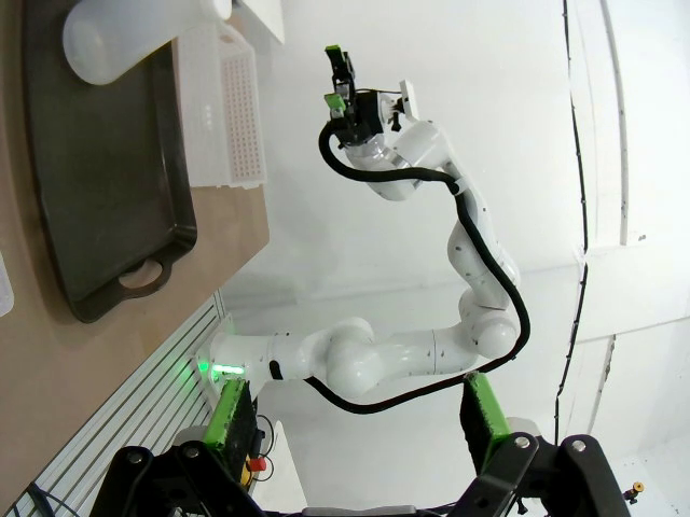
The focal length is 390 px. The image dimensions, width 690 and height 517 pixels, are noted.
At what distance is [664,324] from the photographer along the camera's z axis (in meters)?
1.830

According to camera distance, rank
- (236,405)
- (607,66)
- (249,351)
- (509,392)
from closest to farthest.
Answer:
(236,405) → (249,351) → (607,66) → (509,392)

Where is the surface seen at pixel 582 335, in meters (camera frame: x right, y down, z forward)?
(1.309, 0.396, 1.849)

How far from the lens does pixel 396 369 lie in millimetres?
862

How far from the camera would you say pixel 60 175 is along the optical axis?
0.302m

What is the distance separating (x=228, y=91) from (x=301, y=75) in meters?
0.935

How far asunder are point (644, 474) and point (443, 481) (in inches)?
69.06

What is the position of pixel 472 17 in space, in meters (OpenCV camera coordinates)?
(0.568, -1.092, 1.429)

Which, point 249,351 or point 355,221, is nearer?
point 249,351

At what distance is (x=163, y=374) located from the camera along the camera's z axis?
2.269ft

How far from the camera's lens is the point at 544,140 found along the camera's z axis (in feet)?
5.139

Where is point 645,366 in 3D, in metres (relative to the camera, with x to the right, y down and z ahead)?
(1.930, 0.663, 1.915)

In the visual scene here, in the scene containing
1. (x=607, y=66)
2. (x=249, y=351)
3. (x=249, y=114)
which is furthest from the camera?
(x=607, y=66)

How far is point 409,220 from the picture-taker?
1.712 metres

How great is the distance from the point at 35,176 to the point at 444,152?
0.646 meters

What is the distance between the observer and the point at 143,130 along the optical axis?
0.458 meters

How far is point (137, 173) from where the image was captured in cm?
44.4

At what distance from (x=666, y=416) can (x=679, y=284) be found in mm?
1148

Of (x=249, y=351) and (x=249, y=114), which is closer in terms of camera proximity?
(x=249, y=114)

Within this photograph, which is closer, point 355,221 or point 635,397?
point 355,221

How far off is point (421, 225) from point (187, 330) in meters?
1.181

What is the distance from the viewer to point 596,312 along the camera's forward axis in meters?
1.806

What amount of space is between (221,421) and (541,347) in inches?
81.99
